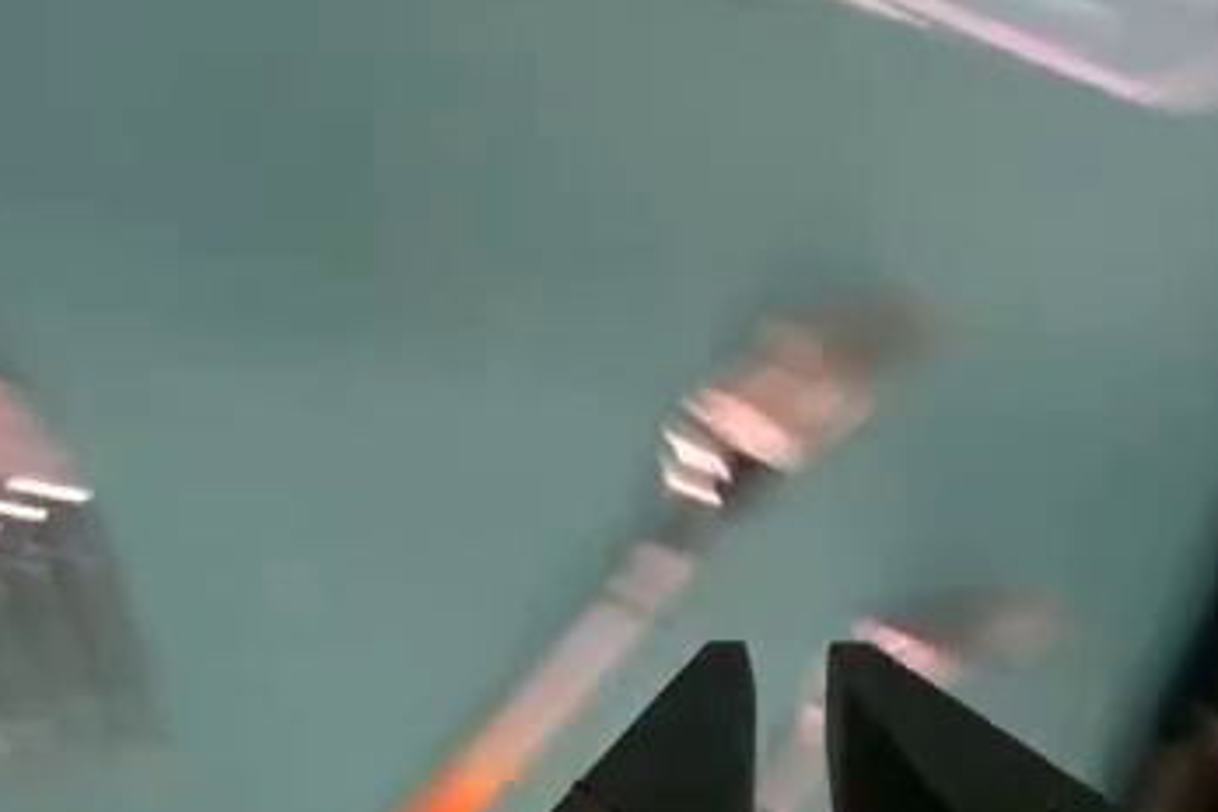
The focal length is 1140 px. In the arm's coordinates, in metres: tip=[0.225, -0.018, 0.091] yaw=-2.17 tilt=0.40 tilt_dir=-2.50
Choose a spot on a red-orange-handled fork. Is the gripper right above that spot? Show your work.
Red-orange-handled fork: pixel (607, 656)
Spot straight below the gripper: (532, 339)
Gap right in the picture ≈ 0.010 m
Gap up in the picture ≈ -0.070 m
Picture right, in the arm's axes = (cos(yaw), sin(yaw)) = (cos(-2.17), sin(-2.17)) = (-0.564, -0.826)
Picture up, in the arm's axes = (-sin(yaw), cos(yaw)) = (0.826, -0.564)
Move = gap right × picture right + gap up × picture up = 0.010 × (-0.564, -0.826) + (-0.070) × (0.826, -0.564) = (-0.063, 0.031) m
Goal = tip + move = (0.225, -0.018) + (-0.063, 0.031) = (0.162, 0.013) m
Distance to move = √((-0.063)² + 0.031²) = 0.070 m
Lined up (within 0.02 m)? 0.070 ≥ 0.02, so no
